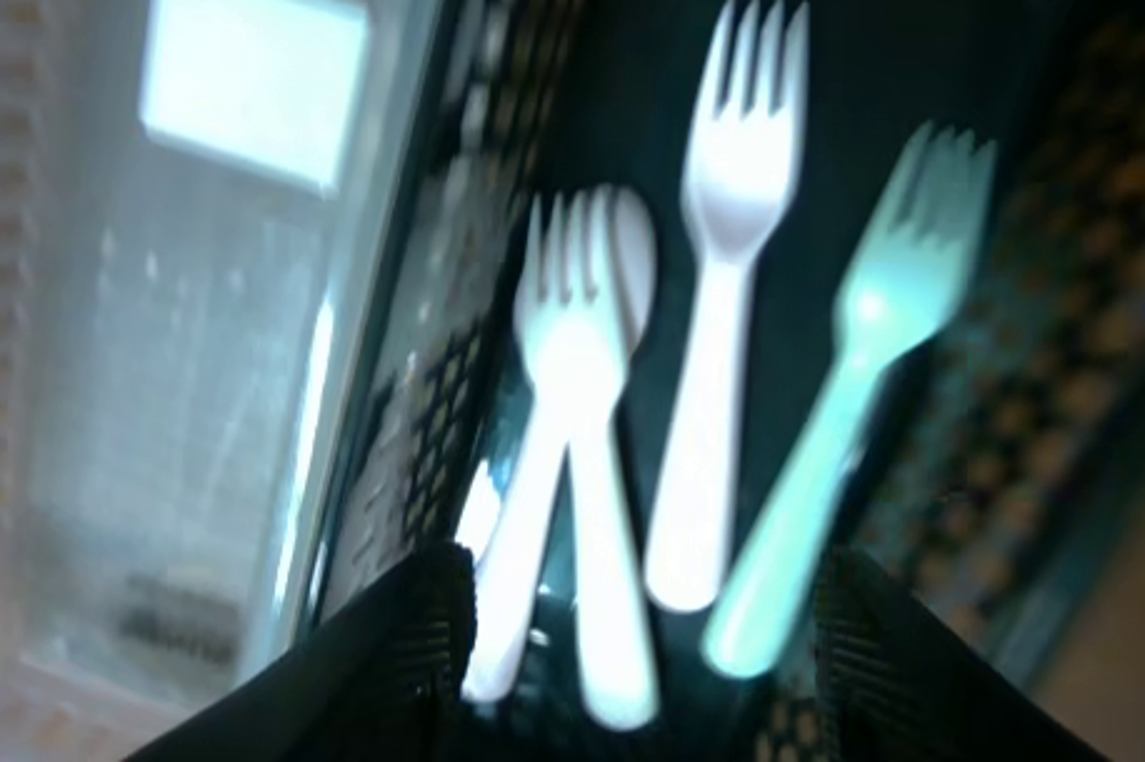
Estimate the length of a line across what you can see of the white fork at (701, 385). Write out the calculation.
Real size ≈ 15.8 cm
Edge pixels: (662, 603), (770, 8)
Apparent size = √((770 − 662)² + (603 − 8)²) = 605 px
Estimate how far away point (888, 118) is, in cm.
18.7
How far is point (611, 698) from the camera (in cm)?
23.9
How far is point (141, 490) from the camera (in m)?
0.241
